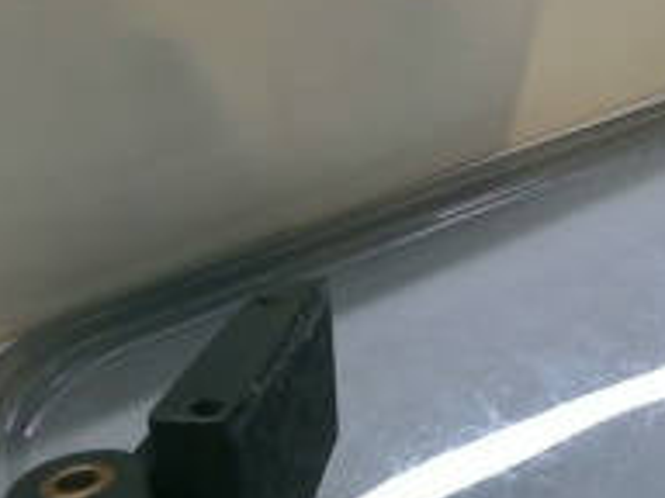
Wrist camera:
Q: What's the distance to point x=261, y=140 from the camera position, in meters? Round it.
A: 0.14 m
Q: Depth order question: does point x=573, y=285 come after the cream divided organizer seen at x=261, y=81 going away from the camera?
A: yes
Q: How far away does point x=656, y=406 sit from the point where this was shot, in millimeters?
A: 140 mm
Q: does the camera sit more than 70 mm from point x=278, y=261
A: yes
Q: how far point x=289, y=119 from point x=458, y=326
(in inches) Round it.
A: 2 in
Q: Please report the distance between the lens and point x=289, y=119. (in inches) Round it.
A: 6 in
